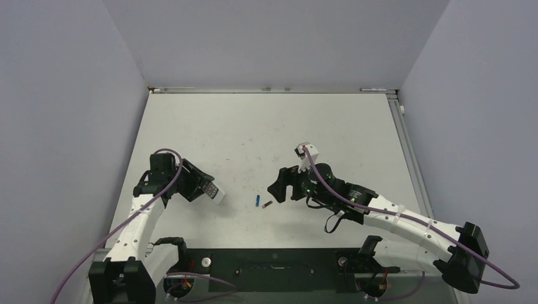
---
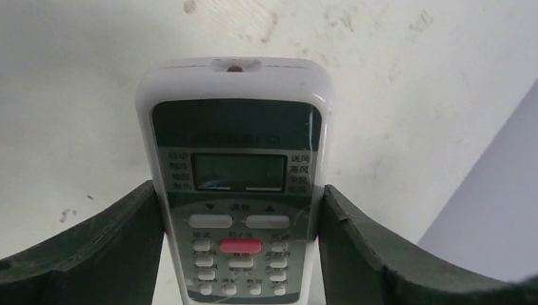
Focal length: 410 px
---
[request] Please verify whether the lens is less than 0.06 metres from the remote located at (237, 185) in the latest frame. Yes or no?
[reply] no
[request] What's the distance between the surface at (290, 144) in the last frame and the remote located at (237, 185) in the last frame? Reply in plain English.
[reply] That's roughly 0.023 metres.
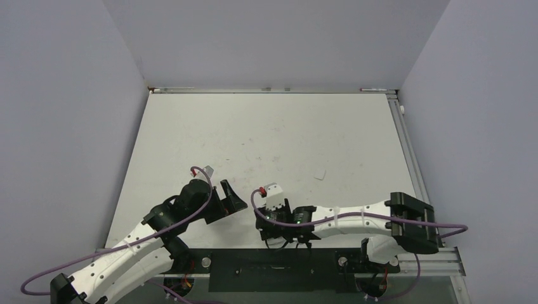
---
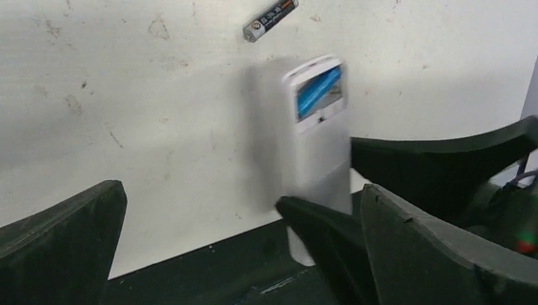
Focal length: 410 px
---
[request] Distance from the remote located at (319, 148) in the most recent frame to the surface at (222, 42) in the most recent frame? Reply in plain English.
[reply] About 0.086 metres apart.
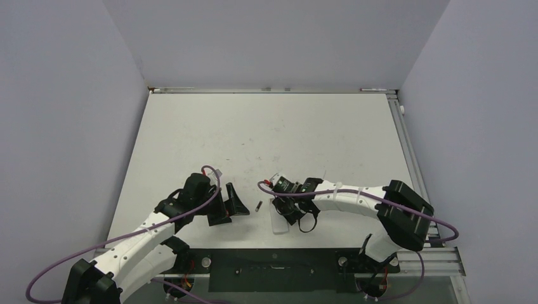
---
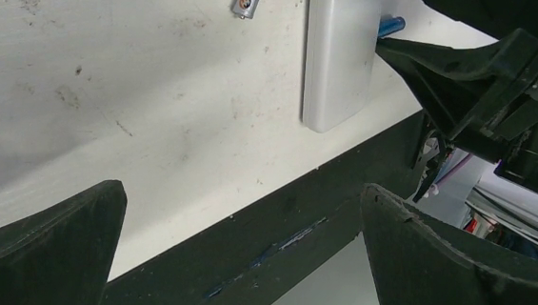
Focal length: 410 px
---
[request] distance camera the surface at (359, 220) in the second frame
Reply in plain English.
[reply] Close to 0.105 metres.
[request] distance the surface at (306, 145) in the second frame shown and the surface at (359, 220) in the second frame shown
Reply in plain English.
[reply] My estimate is 0.025 metres.
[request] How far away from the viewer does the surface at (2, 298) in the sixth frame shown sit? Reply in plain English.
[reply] Close to 0.078 metres.
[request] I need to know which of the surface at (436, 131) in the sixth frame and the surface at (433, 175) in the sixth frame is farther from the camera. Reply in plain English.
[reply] The surface at (433, 175) in the sixth frame is the farther one.
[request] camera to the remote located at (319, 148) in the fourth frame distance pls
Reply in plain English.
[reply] 0.245 metres from the camera.
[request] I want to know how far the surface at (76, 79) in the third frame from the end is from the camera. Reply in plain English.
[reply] Around 0.196 metres.
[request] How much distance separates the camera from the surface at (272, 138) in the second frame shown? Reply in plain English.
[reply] 0.112 metres, roughly.
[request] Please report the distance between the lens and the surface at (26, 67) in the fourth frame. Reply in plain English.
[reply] Close to 0.179 metres.
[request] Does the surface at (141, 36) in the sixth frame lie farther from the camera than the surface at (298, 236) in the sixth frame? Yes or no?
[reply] no
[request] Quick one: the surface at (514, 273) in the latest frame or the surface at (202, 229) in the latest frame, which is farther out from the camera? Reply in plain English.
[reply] I'd go with the surface at (202, 229) in the latest frame.
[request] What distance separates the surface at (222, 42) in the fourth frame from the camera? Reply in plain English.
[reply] Close to 0.245 metres.
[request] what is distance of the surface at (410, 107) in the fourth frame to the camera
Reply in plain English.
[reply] It's roughly 0.420 metres from the lens.
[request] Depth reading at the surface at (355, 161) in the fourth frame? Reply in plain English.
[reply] 0.279 metres or so.
